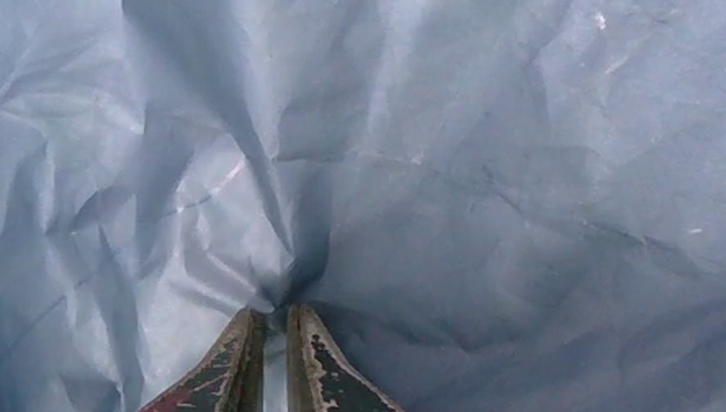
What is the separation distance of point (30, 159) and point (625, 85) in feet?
0.392

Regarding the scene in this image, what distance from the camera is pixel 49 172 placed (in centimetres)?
14.8

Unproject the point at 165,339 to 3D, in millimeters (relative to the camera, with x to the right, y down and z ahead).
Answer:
(-43, 29, 149)

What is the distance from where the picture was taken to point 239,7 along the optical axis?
13.1 centimetres

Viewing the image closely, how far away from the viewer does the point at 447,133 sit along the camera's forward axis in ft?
0.426

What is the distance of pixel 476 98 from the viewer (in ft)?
0.418

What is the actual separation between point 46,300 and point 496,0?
11.6 centimetres

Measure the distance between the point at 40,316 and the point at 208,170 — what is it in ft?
0.190

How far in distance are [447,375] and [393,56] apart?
6.3 centimetres

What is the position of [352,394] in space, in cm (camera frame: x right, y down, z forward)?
(-0.2, 2.5, 9.5)

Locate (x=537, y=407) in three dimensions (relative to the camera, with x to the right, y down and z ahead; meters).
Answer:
(0.033, 0.039, 0.140)

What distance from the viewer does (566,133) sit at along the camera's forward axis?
124mm

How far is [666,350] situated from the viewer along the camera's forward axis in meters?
0.132

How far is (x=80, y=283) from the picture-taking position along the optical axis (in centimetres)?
15.2

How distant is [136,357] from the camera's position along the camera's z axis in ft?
0.501

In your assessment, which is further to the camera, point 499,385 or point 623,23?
point 499,385

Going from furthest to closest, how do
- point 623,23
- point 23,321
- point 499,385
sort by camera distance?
point 23,321 > point 499,385 > point 623,23

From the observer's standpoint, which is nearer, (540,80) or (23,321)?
(540,80)

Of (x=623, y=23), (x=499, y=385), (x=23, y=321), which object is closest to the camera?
(x=623, y=23)

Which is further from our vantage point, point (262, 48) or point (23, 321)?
point (23, 321)

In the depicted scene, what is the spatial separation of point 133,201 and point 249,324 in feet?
0.128

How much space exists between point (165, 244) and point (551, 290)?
77 millimetres

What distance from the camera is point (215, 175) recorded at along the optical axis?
0.140 m
